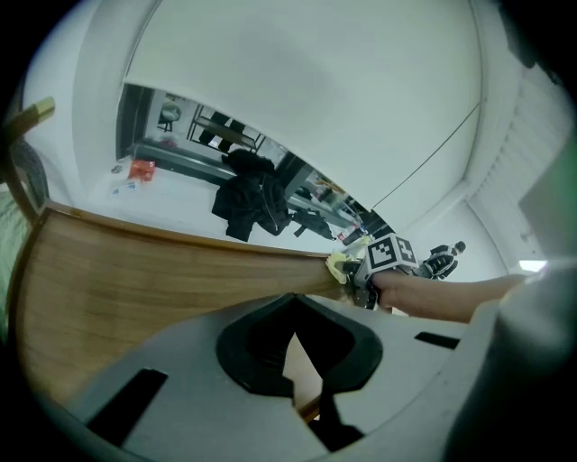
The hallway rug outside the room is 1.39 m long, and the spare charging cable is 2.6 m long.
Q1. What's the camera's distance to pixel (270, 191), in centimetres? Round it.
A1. Roughly 69 cm from the viewpoint.

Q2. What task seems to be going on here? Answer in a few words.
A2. wiping with a yellow cloth

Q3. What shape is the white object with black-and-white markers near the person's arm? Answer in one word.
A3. cube

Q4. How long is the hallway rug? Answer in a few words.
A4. 1.39 m

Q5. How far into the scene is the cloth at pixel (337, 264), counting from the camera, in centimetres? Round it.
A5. About 35 cm from the camera.

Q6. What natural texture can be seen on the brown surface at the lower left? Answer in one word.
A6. woodgrain

